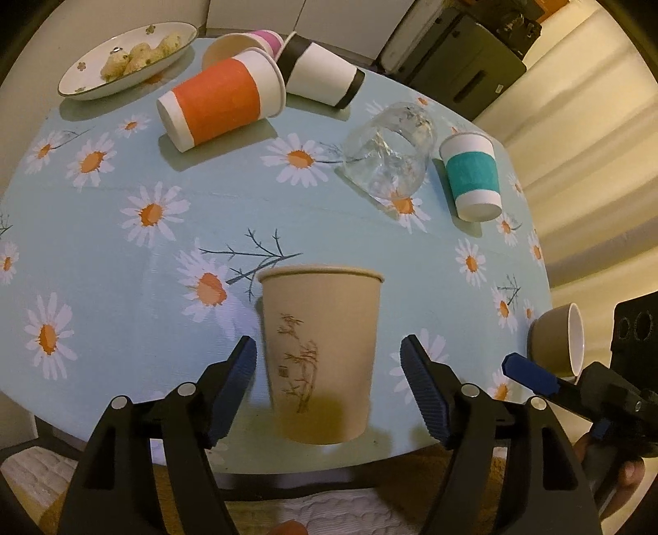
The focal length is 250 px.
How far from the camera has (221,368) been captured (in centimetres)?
8.8

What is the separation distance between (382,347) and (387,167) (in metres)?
0.16

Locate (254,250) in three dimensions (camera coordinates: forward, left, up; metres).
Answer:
(0.172, 0.053, 0.018)

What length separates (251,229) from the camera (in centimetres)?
17.5

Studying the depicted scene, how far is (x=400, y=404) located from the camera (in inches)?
6.94

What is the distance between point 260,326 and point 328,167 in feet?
0.49

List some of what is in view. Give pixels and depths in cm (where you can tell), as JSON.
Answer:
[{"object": "beige paper cup", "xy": [321, 353], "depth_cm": 11.1}, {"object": "orange-banded cup", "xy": [222, 103], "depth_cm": 14.2}, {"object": "pink cup", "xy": [246, 43]}, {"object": "daisy tablecloth", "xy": [123, 268], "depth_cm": 13.3}, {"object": "clear glass mug", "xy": [391, 152]}, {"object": "teal-banded cup", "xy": [472, 176], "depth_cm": 22.5}]

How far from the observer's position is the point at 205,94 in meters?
0.13

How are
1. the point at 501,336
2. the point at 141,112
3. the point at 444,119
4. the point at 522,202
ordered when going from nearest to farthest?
the point at 141,112 < the point at 501,336 < the point at 444,119 < the point at 522,202

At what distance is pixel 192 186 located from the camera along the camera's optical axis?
0.17 m

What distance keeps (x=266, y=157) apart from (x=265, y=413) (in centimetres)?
19.9

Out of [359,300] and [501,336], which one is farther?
[501,336]

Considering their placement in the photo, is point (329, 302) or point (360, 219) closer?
point (329, 302)

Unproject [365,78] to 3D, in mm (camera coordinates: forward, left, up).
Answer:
(297, -54, 297)

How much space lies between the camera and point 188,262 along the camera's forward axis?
153mm

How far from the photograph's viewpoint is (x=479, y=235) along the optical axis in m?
0.27

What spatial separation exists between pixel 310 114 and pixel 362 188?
0.10 meters

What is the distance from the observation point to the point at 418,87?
85.5cm
